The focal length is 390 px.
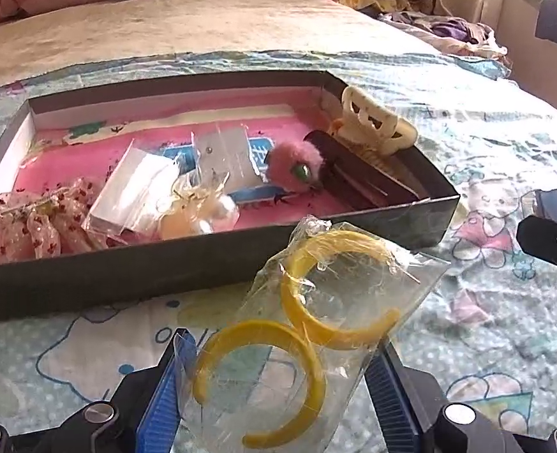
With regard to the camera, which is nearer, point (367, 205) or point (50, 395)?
point (50, 395)

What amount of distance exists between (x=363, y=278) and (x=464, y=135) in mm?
334

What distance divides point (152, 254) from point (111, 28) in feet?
2.185

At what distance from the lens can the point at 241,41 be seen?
1.945 feet

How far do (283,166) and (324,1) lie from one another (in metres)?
0.966

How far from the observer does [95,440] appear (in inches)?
2.49

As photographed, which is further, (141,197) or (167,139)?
(167,139)

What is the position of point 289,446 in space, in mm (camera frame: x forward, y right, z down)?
(90, 3, 57)

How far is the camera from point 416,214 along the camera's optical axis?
218 millimetres

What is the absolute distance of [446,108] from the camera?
1.384 ft

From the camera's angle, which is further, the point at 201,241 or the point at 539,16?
the point at 539,16

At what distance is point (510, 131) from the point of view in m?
0.421

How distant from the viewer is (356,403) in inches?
6.52

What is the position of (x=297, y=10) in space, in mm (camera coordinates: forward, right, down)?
(855, 45, -526)

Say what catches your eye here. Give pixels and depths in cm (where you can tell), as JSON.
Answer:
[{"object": "clear plastic bag", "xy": [310, 348]}, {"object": "dark shallow box", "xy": [208, 277], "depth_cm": 19.8}, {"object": "green bead", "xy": [302, 168], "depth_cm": 25.2}]

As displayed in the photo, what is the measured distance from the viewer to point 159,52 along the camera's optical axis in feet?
1.708

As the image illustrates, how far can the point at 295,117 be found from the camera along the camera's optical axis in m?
0.369

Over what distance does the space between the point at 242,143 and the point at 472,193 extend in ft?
0.609
